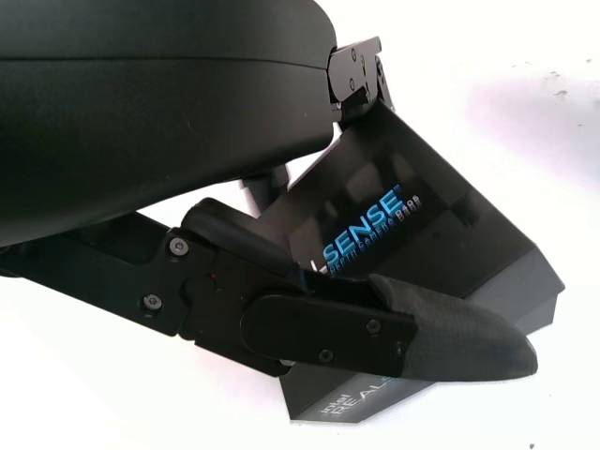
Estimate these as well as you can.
More than 20 cm between the camera and the surface at (x=462, y=424)?
Answer: No
Determine the distance from the surface at (x=462, y=424) to the surface at (x=522, y=406). (Unit: cm) Reply in plain English.
Answer: Around 2.3 cm, point to point.
Estimate how far from the lens the surface at (x=534, y=413) is. (Unit: cm) Reply in plain English.
Answer: Looks like 13.4 cm.
